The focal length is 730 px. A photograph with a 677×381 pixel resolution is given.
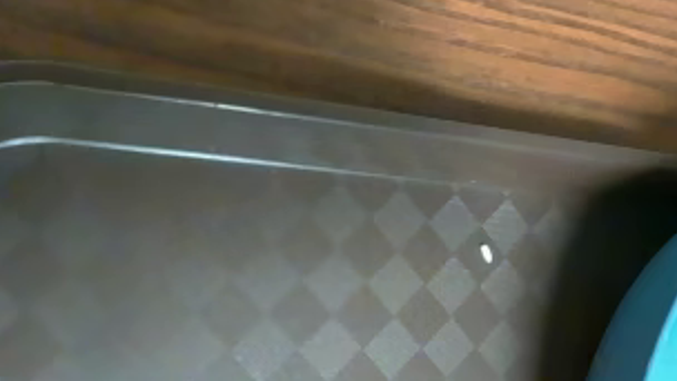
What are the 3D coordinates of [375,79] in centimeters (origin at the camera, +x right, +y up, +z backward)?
(1.1, 3.2, -20.6)

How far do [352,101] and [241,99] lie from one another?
3.5 cm

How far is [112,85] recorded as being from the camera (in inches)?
6.83

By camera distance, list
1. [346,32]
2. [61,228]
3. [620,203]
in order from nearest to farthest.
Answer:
[61,228] → [346,32] → [620,203]

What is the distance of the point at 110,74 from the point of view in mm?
174

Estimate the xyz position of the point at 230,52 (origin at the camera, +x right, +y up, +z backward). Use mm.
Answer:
(-27, 36, -193)

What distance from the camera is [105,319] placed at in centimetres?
17.9

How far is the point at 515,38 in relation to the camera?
22.3 cm

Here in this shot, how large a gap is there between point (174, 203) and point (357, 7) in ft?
0.24

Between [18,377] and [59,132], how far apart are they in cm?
5.5

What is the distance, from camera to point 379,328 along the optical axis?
0.659ft

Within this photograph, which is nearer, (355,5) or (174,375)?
(174,375)

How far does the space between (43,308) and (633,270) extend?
17.4cm

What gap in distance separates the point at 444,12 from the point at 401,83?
0.089 feet

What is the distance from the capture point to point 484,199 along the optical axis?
21.4 centimetres

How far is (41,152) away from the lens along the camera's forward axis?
176 millimetres

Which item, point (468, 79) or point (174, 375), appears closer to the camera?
point (174, 375)

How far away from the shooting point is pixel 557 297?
0.22 m

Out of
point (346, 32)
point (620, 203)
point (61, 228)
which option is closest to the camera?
point (61, 228)

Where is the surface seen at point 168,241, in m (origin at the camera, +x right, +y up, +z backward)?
(-0.040, -0.012, -0.184)

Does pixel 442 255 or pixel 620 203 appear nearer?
pixel 442 255

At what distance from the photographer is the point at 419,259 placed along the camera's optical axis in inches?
8.11

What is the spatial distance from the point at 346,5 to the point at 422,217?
0.06 meters
